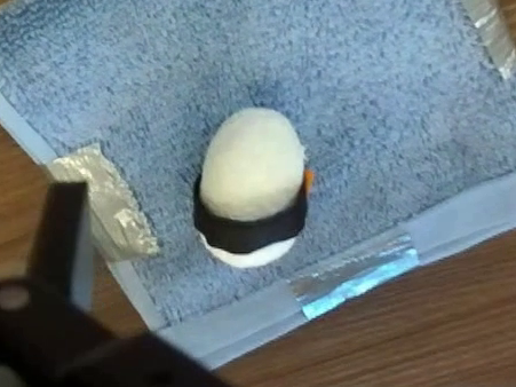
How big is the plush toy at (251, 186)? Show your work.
Actual size ≈ 5.6 cm
Edges: (242, 267), (261, 109)
Size in the image = √((261 - 242)² + (267 - 109)²) = 159 px
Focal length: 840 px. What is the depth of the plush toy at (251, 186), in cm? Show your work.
Distance from the camera = focal length × actual size / size in the image = 840 × 5.6 / 159 = 29.6 cm
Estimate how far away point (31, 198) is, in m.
0.342
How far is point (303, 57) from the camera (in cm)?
28.8
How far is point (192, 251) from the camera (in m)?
0.314
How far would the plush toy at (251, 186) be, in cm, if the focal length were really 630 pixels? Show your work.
Distance from the camera = focal length × actual size / size in the image = 630 × 5.6 / 159 = 22.2 cm
